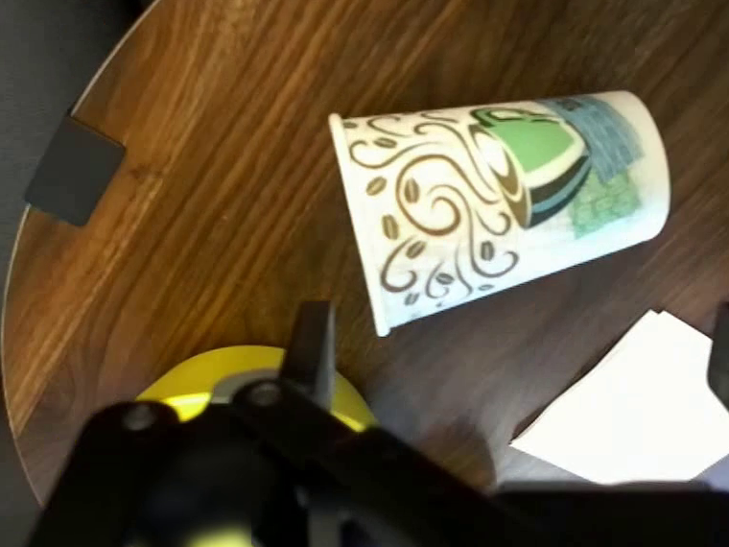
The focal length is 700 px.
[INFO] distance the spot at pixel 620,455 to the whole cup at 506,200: 28 centimetres
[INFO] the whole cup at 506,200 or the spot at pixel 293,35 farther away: The spot at pixel 293,35
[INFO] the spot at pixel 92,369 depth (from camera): 39 centimetres
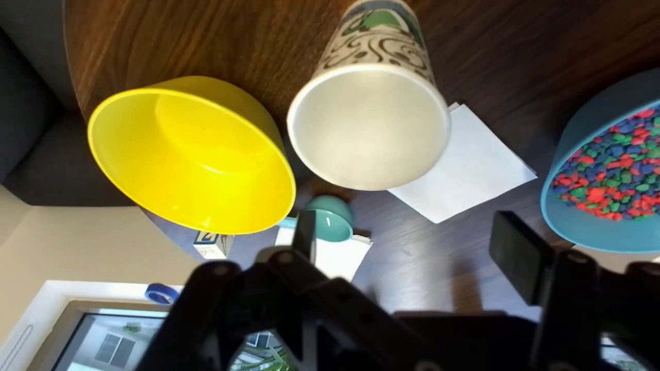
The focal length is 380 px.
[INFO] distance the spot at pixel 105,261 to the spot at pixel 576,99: 137 centimetres
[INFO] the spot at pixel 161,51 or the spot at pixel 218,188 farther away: The spot at pixel 218,188
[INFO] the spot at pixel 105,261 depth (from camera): 125 centimetres
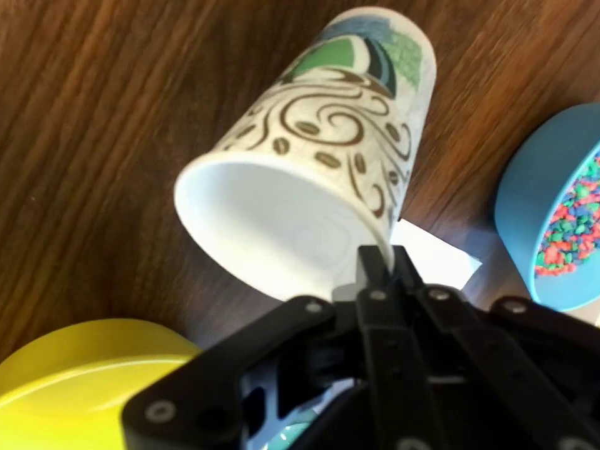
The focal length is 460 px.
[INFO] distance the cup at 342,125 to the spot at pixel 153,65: 10 centimetres
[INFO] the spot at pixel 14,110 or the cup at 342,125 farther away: The spot at pixel 14,110
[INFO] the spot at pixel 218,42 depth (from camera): 21 centimetres
